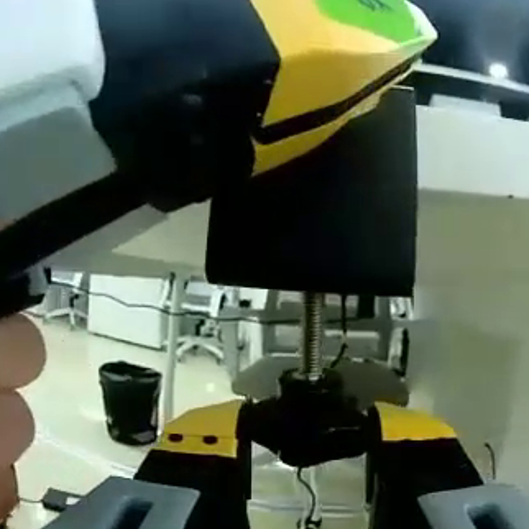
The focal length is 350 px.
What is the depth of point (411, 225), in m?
0.079
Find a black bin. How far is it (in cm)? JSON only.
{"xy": [127, 400], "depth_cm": 109.8}
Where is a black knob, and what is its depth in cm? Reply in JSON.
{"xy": [321, 421], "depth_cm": 8.9}
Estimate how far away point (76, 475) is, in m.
0.759
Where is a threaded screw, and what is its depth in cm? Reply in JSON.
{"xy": [312, 327], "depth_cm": 9.5}
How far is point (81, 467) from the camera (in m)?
0.816
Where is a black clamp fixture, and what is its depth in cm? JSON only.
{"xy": [312, 212], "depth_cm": 7.9}
